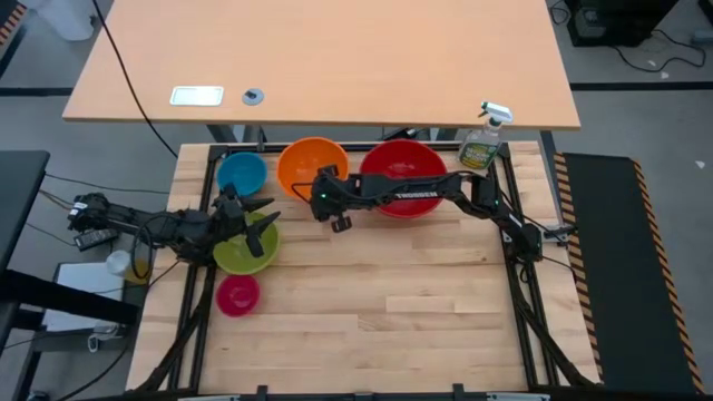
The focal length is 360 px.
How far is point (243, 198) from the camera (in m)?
0.836
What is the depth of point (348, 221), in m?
0.973
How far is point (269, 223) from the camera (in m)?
0.855
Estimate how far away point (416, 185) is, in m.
0.769
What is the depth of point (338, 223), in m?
0.956
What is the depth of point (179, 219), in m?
0.723
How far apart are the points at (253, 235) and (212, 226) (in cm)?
9.5
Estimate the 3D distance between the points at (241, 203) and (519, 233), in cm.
67.7
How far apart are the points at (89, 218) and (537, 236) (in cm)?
109.1
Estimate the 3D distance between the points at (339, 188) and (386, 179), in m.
0.112
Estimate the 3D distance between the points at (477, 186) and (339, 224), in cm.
37.4
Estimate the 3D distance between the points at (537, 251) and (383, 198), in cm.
43.8
